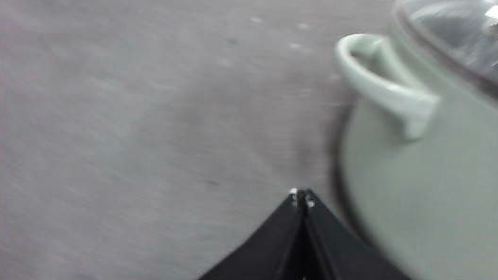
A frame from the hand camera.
Distance the end effector must still advance to come level with the pot @ (469,159)? approximately 6.8 cm
Could you work out how far sideways the hand has to go to line up with the pot @ (469,159)? 7.8 cm to the right
